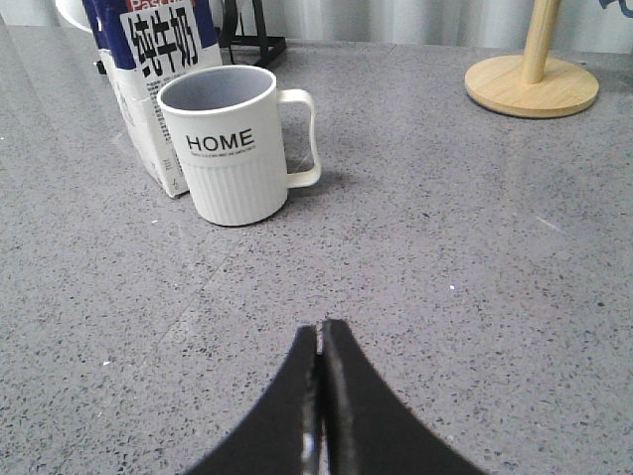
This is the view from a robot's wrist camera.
(1) The spot at 505,283 is how far from the camera? Report lengths in centimetres. Just the number.
Solution: 29.5
(2) hey which is further back, the spot at 421,80 or the spot at 574,98
Solution: spot at 421,80
(3) Give me the range from the camera to the spot at 607,365. Report lengths in centimetres. Just the number.
Solution: 24.6
(4) What's the depth of the spot at 460,68 in this frame? Report lengths in centimetres. Just the number.
Solution: 55.6
(5) Okay, the spot at 76,35 versus the spot at 505,340: which one's closer to the camera?
Solution: spot at 505,340
